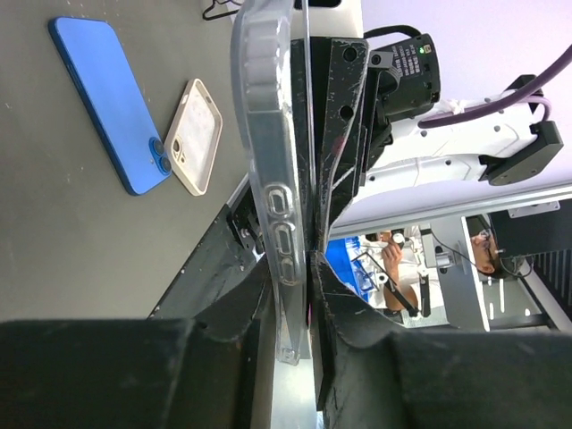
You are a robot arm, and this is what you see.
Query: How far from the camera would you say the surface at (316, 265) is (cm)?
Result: Roughly 12.2 centimetres from the viewpoint.
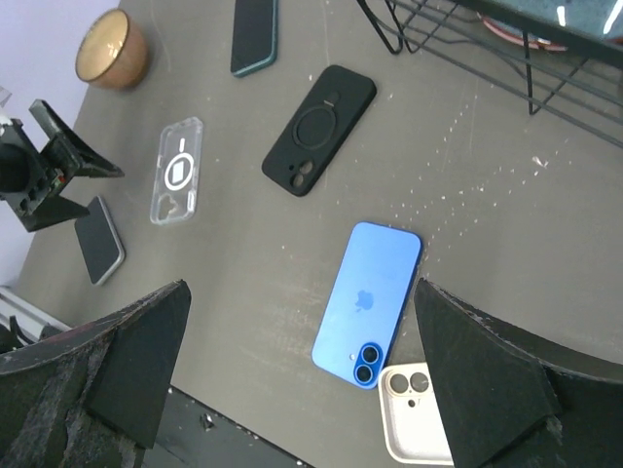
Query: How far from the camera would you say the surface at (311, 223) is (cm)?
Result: Roughly 41.2 centimetres from the viewpoint.
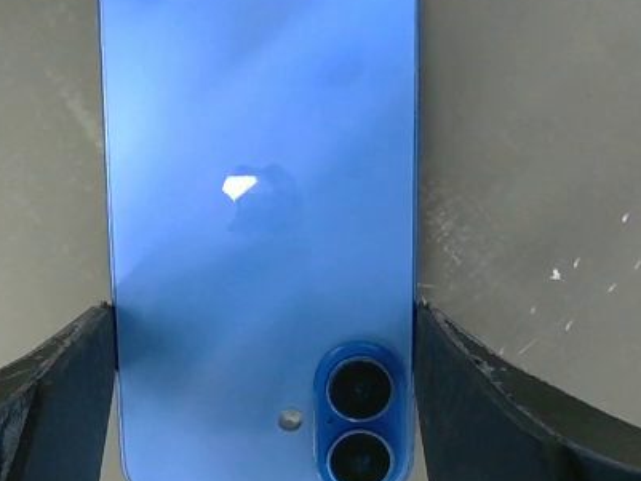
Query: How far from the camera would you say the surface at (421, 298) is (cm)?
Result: Roughly 16.3 centimetres from the viewpoint.
